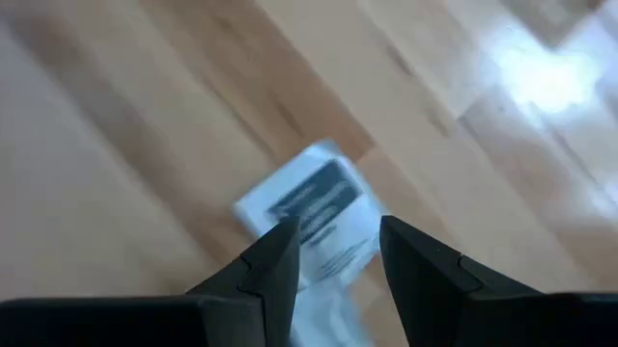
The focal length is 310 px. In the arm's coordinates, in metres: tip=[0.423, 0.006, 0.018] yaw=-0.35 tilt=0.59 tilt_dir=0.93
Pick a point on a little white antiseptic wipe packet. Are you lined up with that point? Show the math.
Little white antiseptic wipe packet: at (316, 191)
Going straight down, the gripper lands at: (328, 229)
Gap right in the picture ~ -0.006 m
Gap up in the picture ~ 0.016 m
Picture right, in the arm's axes = (cos(yaw), sin(yaw)) = (cos(-0.35), sin(-0.35)) = (0.939, -0.343)
Picture up, in the arm's axes = (-sin(yaw), cos(yaw)) = (0.343, 0.939)
Move = gap right * picture right + gap up * picture up = -0.006 * (0.939, -0.343) + 0.016 * (0.343, 0.939) = (0.000, 0.017) m
Target = tip + move = (0.423, 0.006) + (0.000, 0.017) = (0.423, 0.023) m
Length of the move = sqrt(0.000**2 + 0.017**2) = 0.017 m
Lined up (within 0.02 m)? 0.017 < 0.02, so yes
